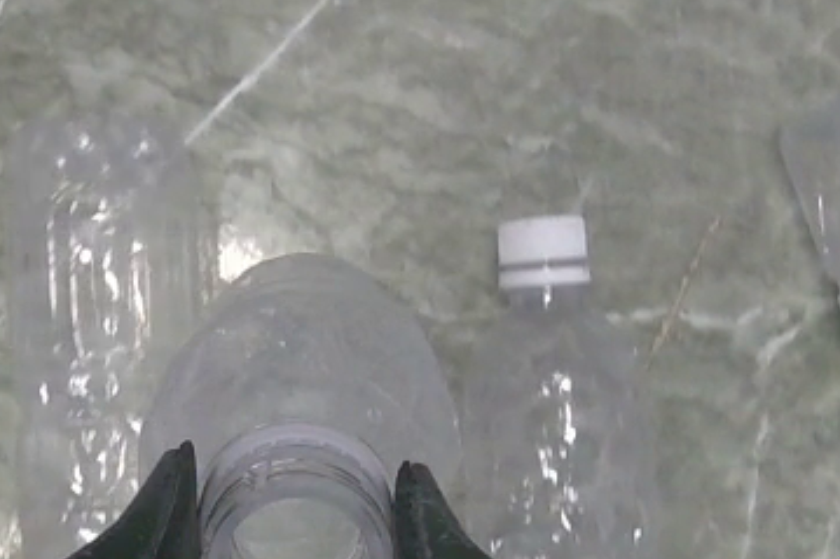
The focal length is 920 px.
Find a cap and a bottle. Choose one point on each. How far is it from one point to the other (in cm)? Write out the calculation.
Cap: pixel (544, 249), depth ≈ 30.4 cm
Bottle: pixel (558, 445), depth ≈ 30.8 cm
Difference across the image ≈ 6.6 cm
Depth difference = 30.8 − 30.4 = 0.4 cm
Total distance = √(difference across the image² + depth difference²) = √(6.6² + 0.4²) = 6.6 cm
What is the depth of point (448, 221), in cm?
34.8
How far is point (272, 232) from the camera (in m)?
0.347
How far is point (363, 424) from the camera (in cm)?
15.5
